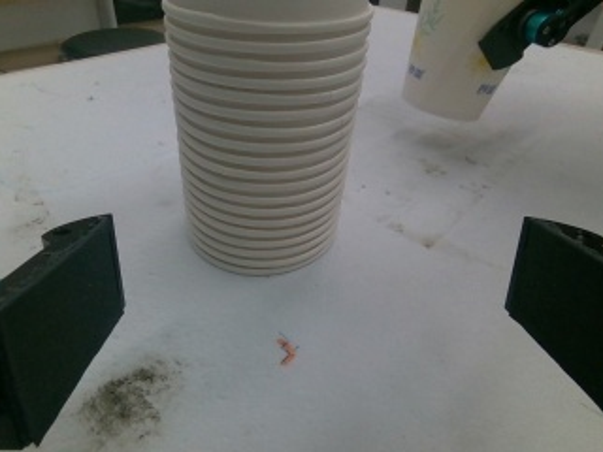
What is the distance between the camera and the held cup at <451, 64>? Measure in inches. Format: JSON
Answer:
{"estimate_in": 9.5}
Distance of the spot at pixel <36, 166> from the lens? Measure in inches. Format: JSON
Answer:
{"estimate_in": 9.0}
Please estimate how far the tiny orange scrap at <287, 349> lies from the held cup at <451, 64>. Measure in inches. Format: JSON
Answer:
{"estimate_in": 7.5}
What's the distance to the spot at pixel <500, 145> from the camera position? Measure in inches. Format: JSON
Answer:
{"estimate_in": 11.6}
